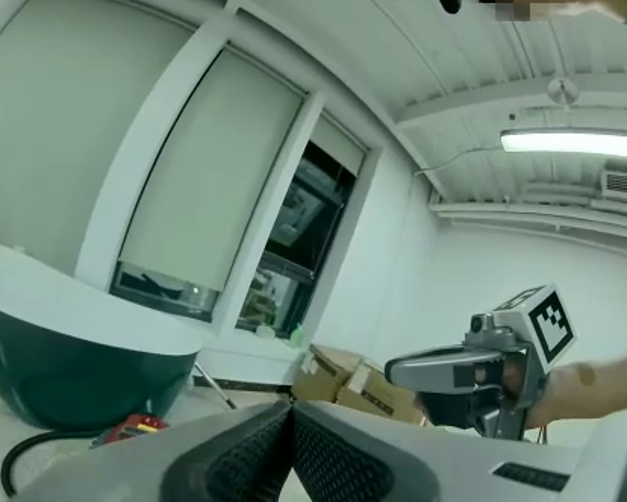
1. Need to know the nearer one: pixel (90, 351) or pixel (168, 128). Answer in a sentence.
Pixel (90, 351) is closer.
2. Need to know the nearer one: pixel (430, 167) or pixel (415, 116). Answer in a sentence.
Pixel (415, 116) is closer.
3. Need to know the nearer one: pixel (335, 369) or pixel (109, 173). Answer in a sentence.
Pixel (109, 173) is closer.
4. I'd like the distance from the camera to pixel (405, 314). A rough figure will do. Tell me briefly.
Approximately 2.7m.
5. Could you work out the distance between pixel (90, 351) and pixel (168, 128)? A rough figure will do. Tell me briefly.
Somewhere around 1.4m.
